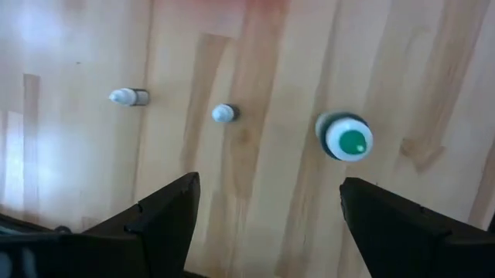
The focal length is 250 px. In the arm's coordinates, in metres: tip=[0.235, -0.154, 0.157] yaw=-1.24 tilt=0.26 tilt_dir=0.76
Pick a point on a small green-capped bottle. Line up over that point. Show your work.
Small green-capped bottle: at (346, 139)
Where the gripper would land: (276, 145)
Offset right in the picture ≈ 0.039 m
Offset up in the picture ≈ 0.016 m
Picture right, in the arm's axes = (cos(yaw), sin(yaw)) = (cos(-1.24), sin(-1.24)) = (0.325, -0.946)
Picture up, in the arm's axes = (-sin(yaw), cos(yaw)) = (0.946, 0.325)
Move = offset right * picture right + offset up * picture up = 0.039 * (0.325, -0.946) + 0.016 * (0.946, 0.325) = (0.028, -0.032) m
Goal = tip + move = (0.235, -0.154) + (0.028, -0.032) = (0.263, -0.186) m
Length of the move = sqrt(0.028^2 + (-0.032)^2) = 0.043 m
Lined up to begin with (within 0.02 m)? 0.043 >= 0.02, so no
